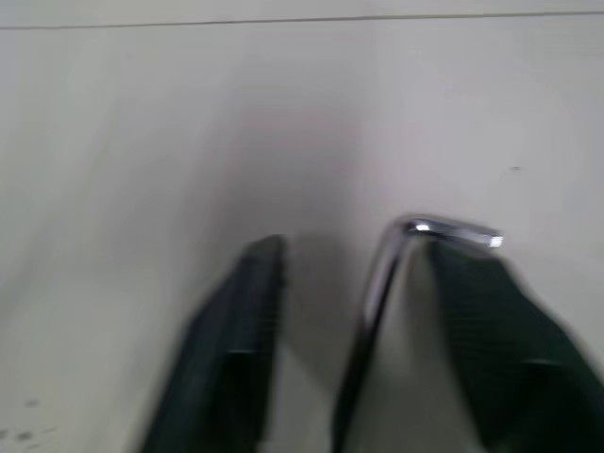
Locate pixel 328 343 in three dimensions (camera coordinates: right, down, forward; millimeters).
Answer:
(8, 31, 97)

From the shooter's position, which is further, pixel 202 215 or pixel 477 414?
pixel 202 215

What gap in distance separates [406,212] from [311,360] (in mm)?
49

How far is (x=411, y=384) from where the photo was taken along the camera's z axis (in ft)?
0.281

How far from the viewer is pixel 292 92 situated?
13.0cm

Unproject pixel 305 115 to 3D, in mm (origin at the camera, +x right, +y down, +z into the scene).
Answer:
(2, -37, 126)

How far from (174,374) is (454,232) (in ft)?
0.244

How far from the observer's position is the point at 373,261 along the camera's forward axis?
0.335 feet

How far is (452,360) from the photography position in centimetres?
7.6

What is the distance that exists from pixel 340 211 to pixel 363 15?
79 millimetres

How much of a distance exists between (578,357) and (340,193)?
0.069m

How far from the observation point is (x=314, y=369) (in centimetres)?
9.5

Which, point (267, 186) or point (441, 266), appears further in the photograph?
point (267, 186)

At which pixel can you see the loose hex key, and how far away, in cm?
[382,283], 9.3 cm

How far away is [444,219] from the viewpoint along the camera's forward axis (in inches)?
3.94

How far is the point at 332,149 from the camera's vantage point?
11.9cm

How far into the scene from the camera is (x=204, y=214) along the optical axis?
118 mm
